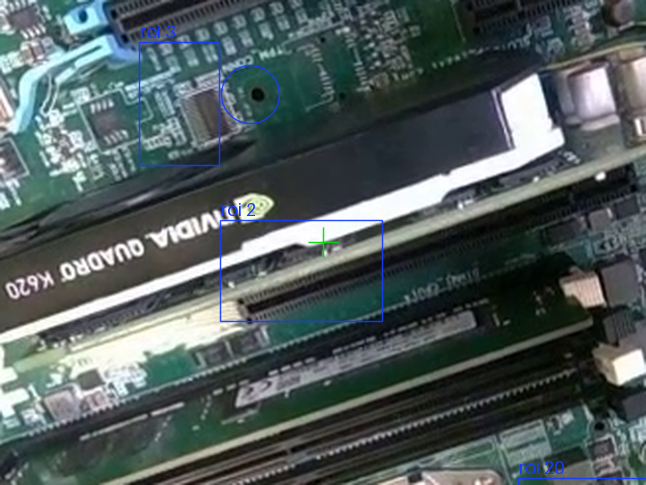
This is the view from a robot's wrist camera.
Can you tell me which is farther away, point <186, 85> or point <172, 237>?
point <186, 85>
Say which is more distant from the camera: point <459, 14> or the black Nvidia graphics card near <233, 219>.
point <459, 14>
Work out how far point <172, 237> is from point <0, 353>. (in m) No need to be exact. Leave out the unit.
0.10
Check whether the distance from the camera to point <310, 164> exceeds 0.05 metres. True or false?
true
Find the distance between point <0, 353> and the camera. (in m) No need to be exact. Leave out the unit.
0.18
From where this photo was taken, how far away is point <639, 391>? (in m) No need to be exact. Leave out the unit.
0.16
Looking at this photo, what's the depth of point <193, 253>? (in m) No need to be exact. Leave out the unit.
0.10
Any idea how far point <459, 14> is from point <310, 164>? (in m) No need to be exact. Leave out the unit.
0.07
